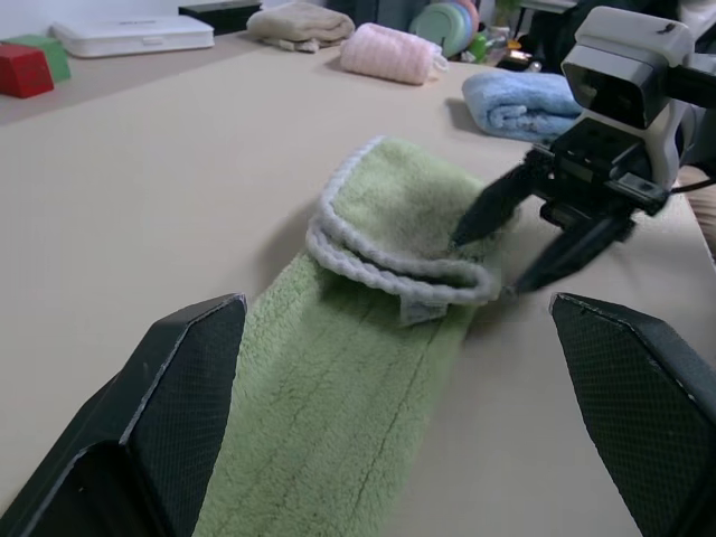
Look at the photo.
[INFO] depth reading for pixel x=465, y=269 (mm): 225
[INFO] foreground pick, pixel x=414, y=258 vs pixel x=135, y=393: pixel x=135, y=393
[INFO] distance between pixel x=275, y=324 and pixel x=261, y=284 (mm): 37
[INFO] pixel x=275, y=324 depth value (mm): 211
[INFO] viewer distance to pixel x=261, y=284 (mm): 240
[INFO] distance camera to pixel x=638, y=34 (mm): 183
[INFO] depth at pixel x=613, y=326 (mm): 78
